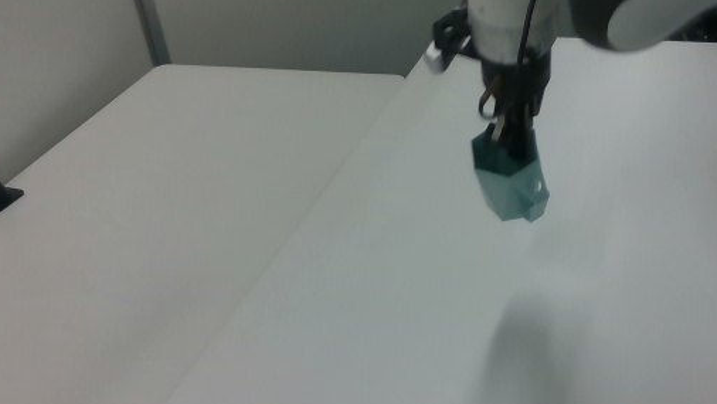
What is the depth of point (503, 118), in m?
0.940
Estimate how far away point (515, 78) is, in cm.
89.4
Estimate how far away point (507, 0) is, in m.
0.806
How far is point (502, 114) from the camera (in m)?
0.940
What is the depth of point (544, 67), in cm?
89.9
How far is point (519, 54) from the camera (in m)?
0.857
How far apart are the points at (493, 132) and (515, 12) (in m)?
0.159
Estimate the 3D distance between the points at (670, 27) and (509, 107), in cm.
22.3
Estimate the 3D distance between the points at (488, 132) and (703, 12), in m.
0.270
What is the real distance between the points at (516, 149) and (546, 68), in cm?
13.7
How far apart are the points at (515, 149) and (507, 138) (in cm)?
7.3
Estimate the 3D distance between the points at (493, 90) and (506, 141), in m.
0.061
